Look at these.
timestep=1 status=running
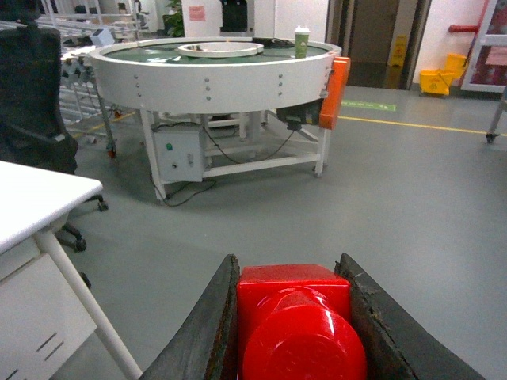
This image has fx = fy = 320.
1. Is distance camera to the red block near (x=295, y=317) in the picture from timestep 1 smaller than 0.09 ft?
no
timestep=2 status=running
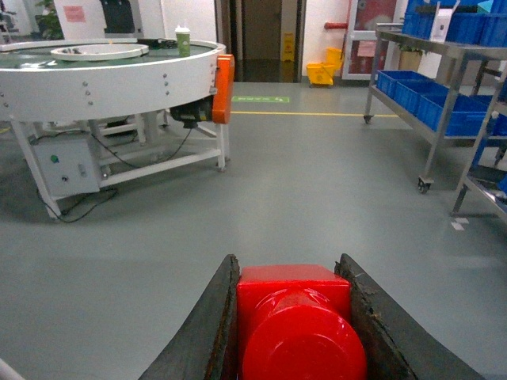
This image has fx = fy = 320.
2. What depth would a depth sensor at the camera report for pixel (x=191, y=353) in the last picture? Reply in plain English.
The camera depth at pixel (x=191, y=353) in the last picture is 0.2 ft.
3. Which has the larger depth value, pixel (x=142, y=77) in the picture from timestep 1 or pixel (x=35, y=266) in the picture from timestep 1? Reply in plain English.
Looking at pixel (x=142, y=77) in the picture from timestep 1 and pixel (x=35, y=266) in the picture from timestep 1, the one further back is pixel (x=142, y=77) in the picture from timestep 1.
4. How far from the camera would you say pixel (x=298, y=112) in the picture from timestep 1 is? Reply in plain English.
The distance from the camera to pixel (x=298, y=112) in the picture from timestep 1 is 6.8 ft.
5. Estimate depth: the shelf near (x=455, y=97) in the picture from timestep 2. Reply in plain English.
The shelf near (x=455, y=97) in the picture from timestep 2 sits 6.0 ft from the camera.
